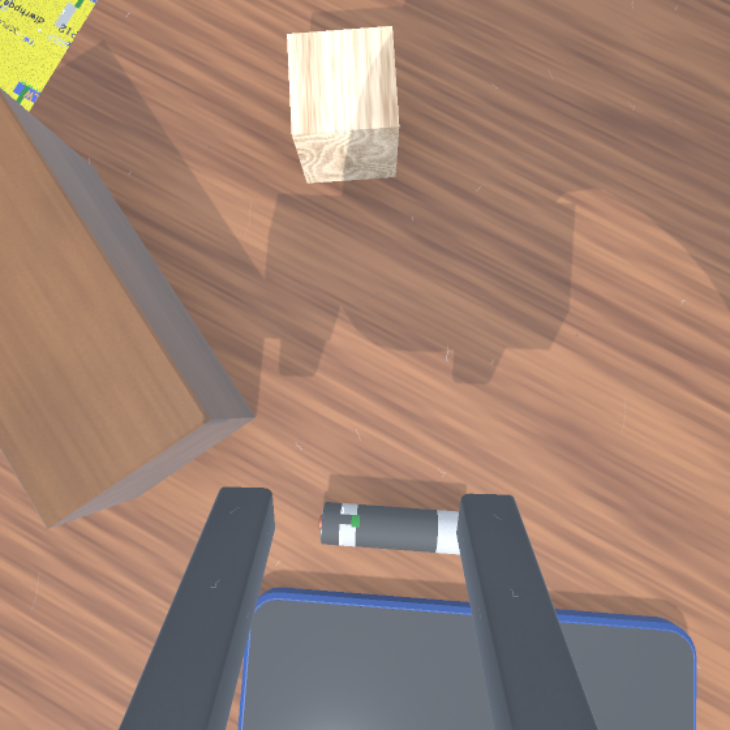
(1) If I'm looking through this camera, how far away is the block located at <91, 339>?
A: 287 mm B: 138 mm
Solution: B
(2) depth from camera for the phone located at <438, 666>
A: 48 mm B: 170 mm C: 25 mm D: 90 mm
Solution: B
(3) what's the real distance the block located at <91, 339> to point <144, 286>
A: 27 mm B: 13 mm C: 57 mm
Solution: A
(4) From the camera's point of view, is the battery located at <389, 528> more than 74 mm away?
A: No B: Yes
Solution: B
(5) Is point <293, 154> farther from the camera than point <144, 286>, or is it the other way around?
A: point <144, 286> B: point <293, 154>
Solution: B
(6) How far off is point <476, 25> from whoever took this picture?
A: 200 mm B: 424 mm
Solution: A
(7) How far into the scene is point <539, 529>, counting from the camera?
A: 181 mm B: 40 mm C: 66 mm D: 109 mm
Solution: A
